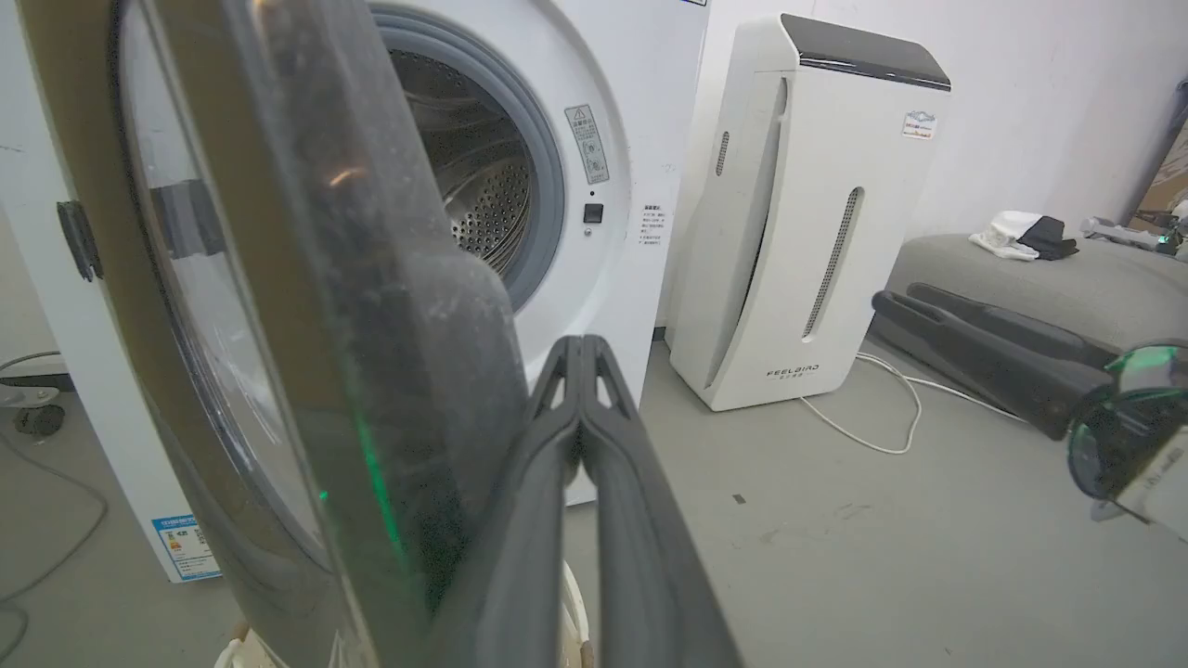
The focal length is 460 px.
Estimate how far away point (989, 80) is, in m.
1.212
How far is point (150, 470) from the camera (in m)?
0.469
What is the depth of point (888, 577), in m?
0.666
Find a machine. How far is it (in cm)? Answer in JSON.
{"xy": [835, 98], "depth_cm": 72.5}
